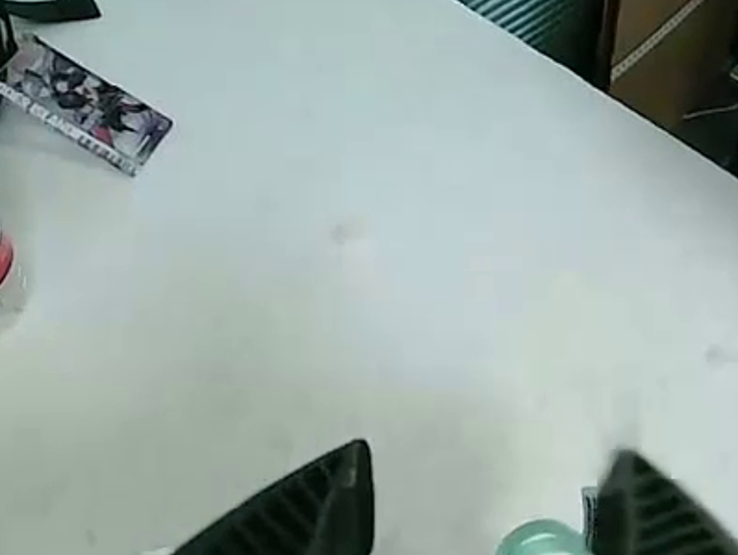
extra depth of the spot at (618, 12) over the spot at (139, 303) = 664 millimetres
